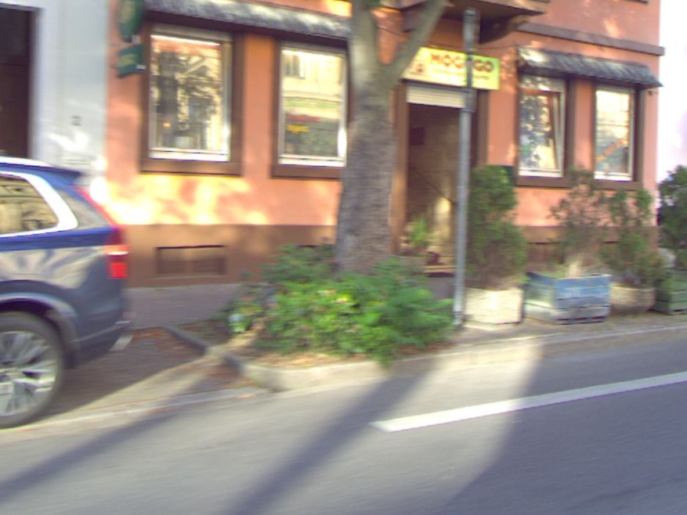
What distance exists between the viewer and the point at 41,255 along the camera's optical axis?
16.6 feet

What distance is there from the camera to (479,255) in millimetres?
8796

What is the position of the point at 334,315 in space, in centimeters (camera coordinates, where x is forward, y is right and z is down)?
(703, -10, 50)

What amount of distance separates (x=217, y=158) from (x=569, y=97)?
7233 millimetres

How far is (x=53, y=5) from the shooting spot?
906 centimetres

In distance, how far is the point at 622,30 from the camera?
50.3ft

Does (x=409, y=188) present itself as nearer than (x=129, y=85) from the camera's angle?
No

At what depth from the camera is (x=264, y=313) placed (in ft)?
23.5

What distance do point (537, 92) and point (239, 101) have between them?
667 centimetres

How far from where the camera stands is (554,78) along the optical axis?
14.4 metres

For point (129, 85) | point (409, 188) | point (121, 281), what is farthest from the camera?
point (409, 188)

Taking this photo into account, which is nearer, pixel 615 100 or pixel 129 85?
pixel 129 85

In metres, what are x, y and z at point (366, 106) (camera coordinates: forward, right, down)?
(7.66, 0.21, -1.46)

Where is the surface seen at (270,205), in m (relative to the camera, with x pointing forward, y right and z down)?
(11.11, -1.07, -0.72)

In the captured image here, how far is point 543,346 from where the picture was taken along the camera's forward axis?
8415 millimetres

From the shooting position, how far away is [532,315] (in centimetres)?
927

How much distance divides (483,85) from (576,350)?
576 cm

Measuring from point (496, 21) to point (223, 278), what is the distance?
241 inches

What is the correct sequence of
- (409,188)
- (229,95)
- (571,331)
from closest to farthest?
1. (571,331)
2. (229,95)
3. (409,188)

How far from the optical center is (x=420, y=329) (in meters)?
7.55

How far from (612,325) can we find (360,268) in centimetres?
350

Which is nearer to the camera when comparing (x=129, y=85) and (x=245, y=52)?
(x=129, y=85)

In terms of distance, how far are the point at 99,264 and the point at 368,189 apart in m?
3.05
